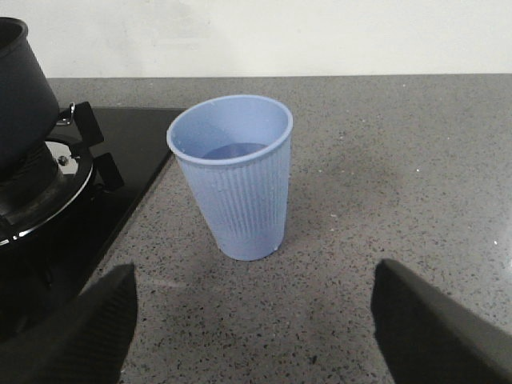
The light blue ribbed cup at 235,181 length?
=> Best guess, 11.9 cm.
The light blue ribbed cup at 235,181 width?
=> About 7.0 cm, judging by the image.
